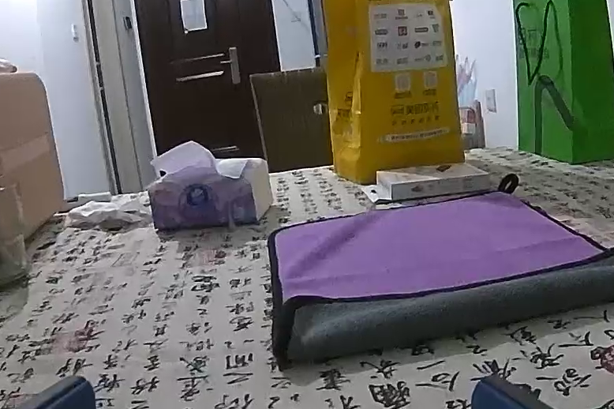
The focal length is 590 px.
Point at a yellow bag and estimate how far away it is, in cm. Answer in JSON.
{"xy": [391, 39], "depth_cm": 77.6}
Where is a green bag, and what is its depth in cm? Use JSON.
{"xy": [566, 75], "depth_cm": 80.2}
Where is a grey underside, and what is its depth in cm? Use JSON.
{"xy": [325, 328], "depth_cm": 37.3}
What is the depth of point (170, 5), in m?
4.794
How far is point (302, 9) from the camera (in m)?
4.708
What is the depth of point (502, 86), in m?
2.057
